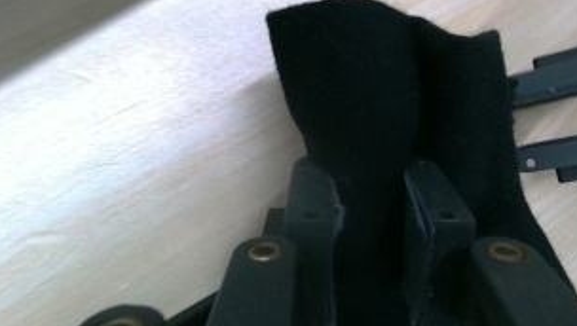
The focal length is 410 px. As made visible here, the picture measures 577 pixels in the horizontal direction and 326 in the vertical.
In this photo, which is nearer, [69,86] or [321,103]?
[321,103]

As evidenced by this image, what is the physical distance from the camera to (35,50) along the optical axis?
4.49 inches

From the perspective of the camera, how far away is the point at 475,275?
0.218ft

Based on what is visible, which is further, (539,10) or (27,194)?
(539,10)

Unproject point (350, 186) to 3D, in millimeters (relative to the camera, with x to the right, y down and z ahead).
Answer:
(14, 5, 90)

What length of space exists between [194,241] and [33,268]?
4.1 centimetres

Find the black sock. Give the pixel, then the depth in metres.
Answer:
[395,84], 0.083 metres

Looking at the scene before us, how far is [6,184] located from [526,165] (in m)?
0.163

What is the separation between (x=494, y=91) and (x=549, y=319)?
0.167ft

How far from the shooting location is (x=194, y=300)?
4.82 inches

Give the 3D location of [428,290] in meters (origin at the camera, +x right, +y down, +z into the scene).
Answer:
(0.027, 0.024, 0.076)

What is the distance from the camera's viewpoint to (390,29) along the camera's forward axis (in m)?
0.082

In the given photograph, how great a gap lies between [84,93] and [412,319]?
0.101m

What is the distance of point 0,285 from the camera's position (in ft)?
0.364

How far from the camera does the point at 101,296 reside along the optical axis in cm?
11.7

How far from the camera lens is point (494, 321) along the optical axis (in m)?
0.059

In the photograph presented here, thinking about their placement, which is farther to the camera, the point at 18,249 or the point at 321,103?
the point at 18,249

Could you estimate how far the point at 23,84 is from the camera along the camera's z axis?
0.113 metres
